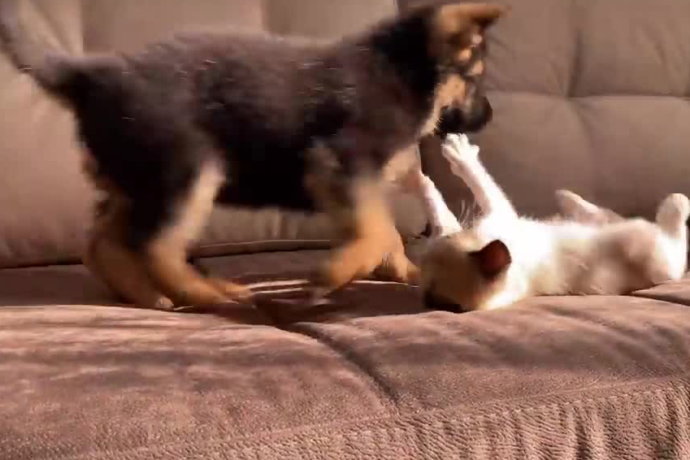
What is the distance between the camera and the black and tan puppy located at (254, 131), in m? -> The black and tan puppy located at (254, 131) sits about 1.28 meters away.
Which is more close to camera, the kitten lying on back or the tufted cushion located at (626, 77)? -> Closer: the kitten lying on back
